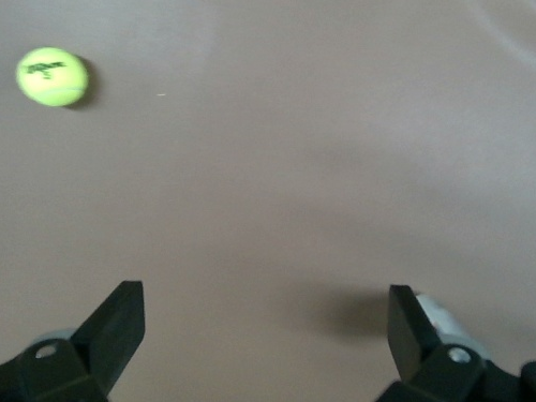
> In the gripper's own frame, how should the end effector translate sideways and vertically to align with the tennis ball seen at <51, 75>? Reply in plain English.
The alignment correction needed for the tennis ball seen at <51, 75> in the gripper's frame is 26.3 cm to the left and 12.0 cm up.
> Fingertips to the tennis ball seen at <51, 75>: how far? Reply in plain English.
The tennis ball seen at <51, 75> is located 42.7 cm from the end effector's fingertips.
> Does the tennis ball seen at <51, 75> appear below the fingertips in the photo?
No.
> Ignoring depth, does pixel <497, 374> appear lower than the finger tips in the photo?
Yes.
